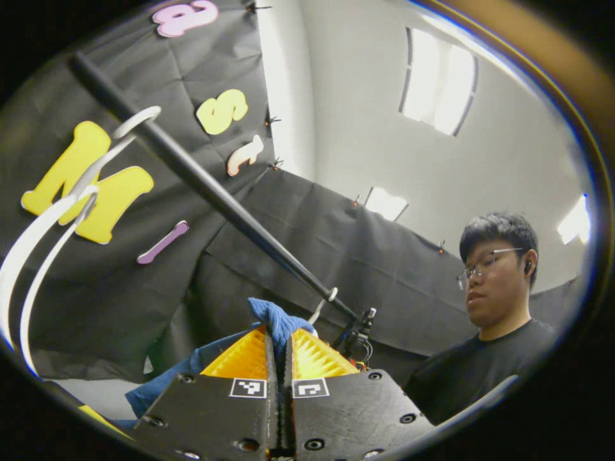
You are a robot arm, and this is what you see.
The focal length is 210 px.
[INFO] distance the spot at x=337, y=235 to the spot at x=211, y=255 (millimeters): 635
[INFO] lens-to-spot at x=337, y=235 distance (millimeters): 990
[INFO] the spot at x=226, y=272 → the spot at x=209, y=143 length (millimeters): 652
[INFO] depth of the spot at x=384, y=248 (millimeters): 955
[INFO] farthest of the spot at x=209, y=143 and the spot at x=211, y=255: spot at x=211, y=255
[INFO] Distance (the spot at x=195, y=381, the spot at x=123, y=177) (millimeters): 561
[INFO] measured depth of the spot at x=195, y=381 (millimeters): 53
